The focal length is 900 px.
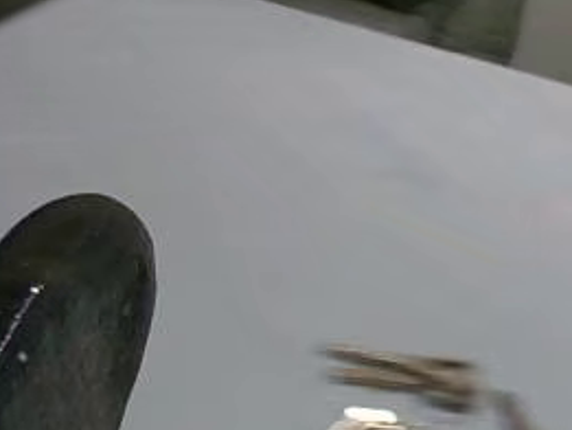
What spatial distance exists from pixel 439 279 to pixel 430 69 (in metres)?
0.426

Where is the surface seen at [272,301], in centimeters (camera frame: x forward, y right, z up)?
(35.9, -0.4, -3.5)

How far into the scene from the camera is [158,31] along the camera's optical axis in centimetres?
70.7

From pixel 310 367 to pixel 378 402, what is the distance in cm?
2.8

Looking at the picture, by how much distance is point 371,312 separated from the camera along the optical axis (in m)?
0.370

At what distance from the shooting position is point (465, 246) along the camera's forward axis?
459 millimetres

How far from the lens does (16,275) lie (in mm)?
82

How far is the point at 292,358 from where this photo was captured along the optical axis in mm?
326

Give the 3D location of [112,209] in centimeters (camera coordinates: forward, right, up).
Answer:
(10.1, -1.9, 0.1)

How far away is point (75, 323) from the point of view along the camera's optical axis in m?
0.081

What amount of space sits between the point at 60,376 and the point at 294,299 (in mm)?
289

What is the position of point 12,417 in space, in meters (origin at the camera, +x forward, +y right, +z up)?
(0.068, -0.020, -0.015)

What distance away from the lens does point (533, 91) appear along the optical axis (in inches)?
32.06

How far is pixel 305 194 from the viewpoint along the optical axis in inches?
18.62

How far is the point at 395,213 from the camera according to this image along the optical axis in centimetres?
47.7
